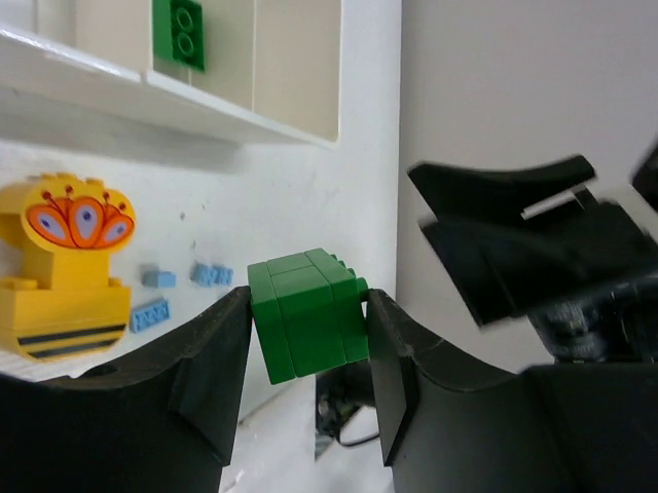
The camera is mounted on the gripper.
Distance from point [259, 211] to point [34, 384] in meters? 0.373
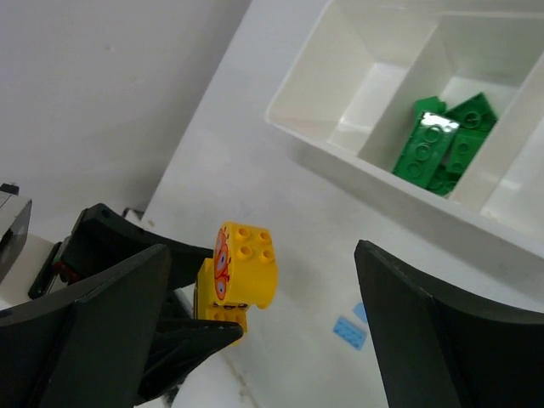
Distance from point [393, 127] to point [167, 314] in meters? 0.384
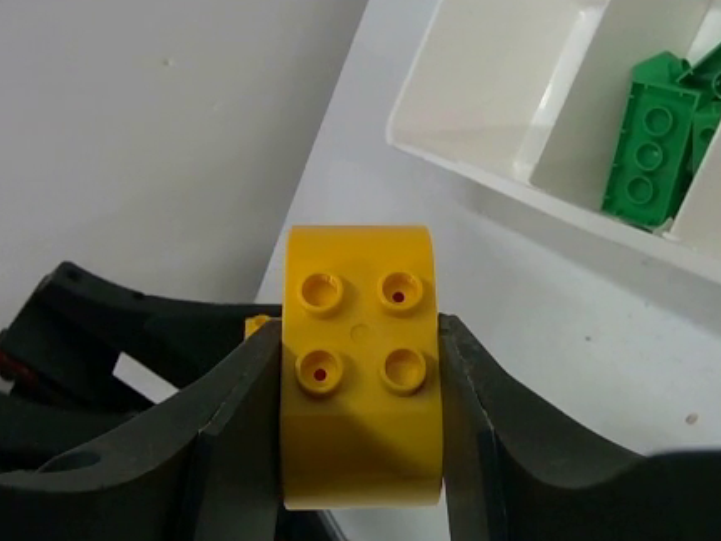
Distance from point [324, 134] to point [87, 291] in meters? 0.433
